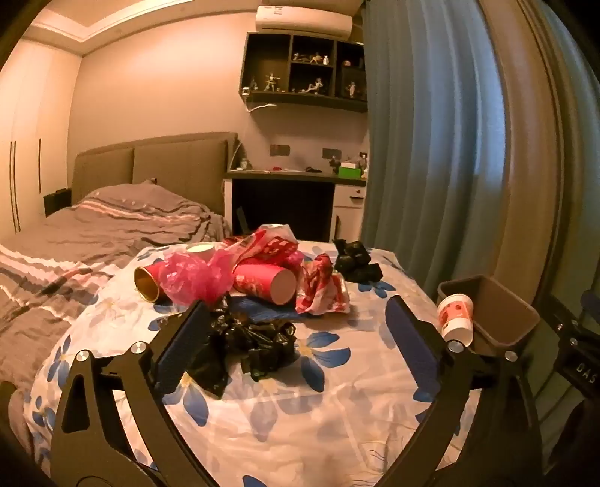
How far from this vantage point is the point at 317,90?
1.55 m

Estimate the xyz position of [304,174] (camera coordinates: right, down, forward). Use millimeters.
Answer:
(44, -433, 1494)

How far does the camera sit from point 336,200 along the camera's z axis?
1.49 meters

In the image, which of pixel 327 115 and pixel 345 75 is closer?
pixel 345 75

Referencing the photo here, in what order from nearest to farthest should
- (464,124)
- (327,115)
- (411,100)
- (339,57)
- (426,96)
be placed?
(464,124), (426,96), (411,100), (339,57), (327,115)

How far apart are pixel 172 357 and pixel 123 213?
1.64 m

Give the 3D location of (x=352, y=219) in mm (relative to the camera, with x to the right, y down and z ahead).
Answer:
(372, -137, 1523)

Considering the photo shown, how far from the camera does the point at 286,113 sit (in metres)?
1.76

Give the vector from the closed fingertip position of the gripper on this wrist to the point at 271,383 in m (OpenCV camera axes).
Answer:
(-0.029, 0.123, 0.082)

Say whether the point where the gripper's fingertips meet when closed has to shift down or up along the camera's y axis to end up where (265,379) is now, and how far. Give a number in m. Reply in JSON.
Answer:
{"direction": "down", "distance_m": 0.120}

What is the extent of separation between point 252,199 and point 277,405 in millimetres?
1647

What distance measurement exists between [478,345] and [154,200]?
1.79 metres

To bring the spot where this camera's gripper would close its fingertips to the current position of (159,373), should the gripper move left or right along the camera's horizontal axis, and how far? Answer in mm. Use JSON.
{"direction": "left", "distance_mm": 47}

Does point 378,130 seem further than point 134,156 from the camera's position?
No

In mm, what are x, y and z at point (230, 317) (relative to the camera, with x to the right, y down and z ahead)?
(-81, 94, 254)

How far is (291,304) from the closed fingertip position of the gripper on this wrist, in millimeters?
208

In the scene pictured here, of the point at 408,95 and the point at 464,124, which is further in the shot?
the point at 408,95

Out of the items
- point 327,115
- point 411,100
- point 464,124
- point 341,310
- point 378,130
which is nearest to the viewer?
point 341,310

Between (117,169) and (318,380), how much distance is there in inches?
87.22

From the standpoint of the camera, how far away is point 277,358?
224 millimetres

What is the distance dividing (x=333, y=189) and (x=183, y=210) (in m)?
1.03

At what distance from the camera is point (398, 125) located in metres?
1.01

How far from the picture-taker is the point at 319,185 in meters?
1.56

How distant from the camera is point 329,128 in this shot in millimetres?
1847

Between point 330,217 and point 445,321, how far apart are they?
1.30 meters

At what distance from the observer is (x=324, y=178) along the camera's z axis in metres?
1.45

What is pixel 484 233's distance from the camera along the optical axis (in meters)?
0.59
